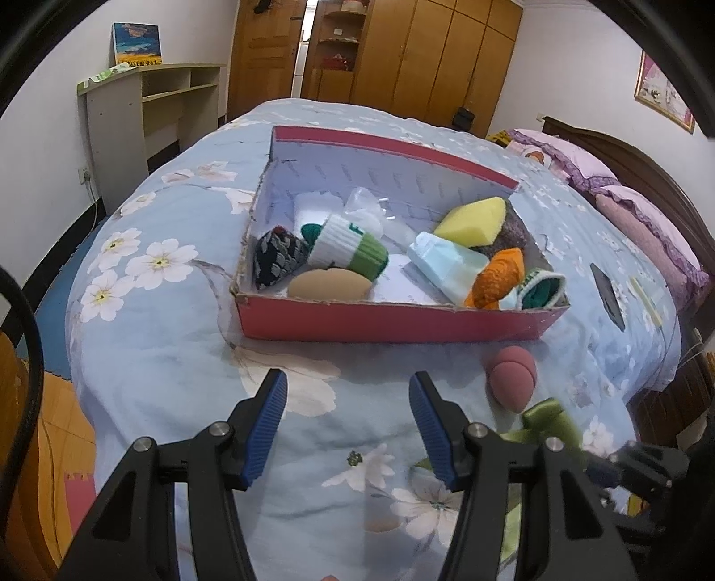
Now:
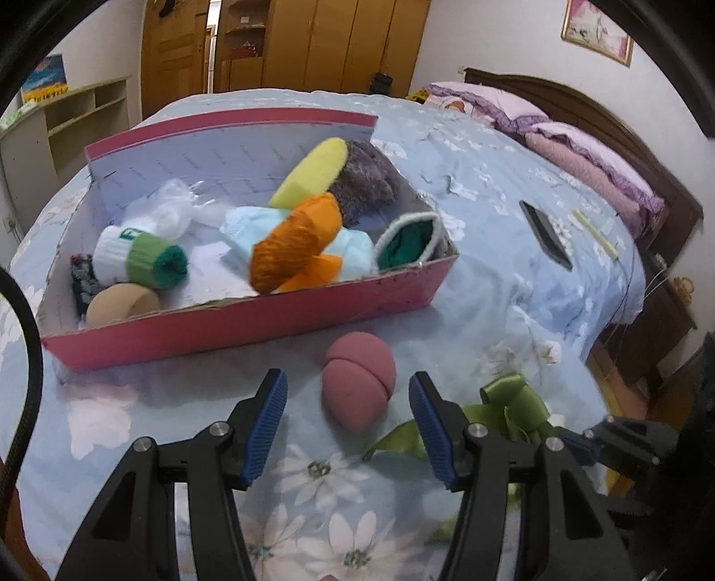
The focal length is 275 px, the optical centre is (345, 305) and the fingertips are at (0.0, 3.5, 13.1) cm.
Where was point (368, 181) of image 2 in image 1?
[514, 237]
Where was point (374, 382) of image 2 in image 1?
[531, 379]
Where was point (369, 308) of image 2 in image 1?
[512, 333]
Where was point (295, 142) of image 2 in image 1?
[457, 187]
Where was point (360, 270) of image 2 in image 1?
[509, 304]
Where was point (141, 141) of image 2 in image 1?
[331, 142]
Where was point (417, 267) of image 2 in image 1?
[550, 309]
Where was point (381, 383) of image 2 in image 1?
[533, 385]
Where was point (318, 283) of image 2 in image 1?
[496, 308]
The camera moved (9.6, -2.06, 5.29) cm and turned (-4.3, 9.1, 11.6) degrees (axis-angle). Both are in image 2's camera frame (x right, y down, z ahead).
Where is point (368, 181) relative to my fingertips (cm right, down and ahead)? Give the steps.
In image 1: (514, 237)
Lens distortion: too large to triangulate
Depth: about 19.6 cm
Right of the camera: about 1.7 cm
Down from the camera: about -9.5 cm
Offset = (right, down, depth) - fingertips = (1.7, -9.5, 19.6) - (0.0, 3.5, 13.1) = (1.7, -13.0, 6.5) cm
Between the fingers? no
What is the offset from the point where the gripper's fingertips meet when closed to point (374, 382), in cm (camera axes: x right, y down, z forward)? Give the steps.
In image 1: (531, 379)
Lens distortion: too large to triangulate
Depth: about 12.2 cm
Right of the camera: about 1.3 cm
Down from the camera: about 3.6 cm
Offset = (right, down, depth) - fingertips = (1.3, 3.6, 12.2) - (0.0, 3.5, 13.1) = (1.3, 0.1, -0.9) cm
Between the fingers? yes
